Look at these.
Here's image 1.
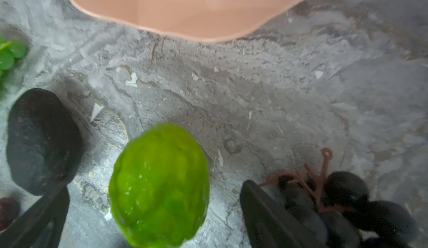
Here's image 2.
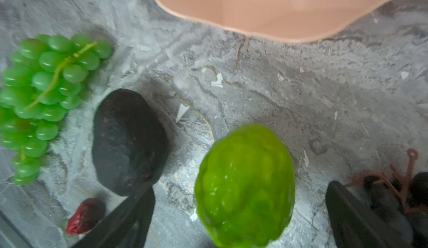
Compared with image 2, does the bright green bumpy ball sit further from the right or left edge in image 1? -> right
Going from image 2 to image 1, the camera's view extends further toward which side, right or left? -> right
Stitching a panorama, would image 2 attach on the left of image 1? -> yes
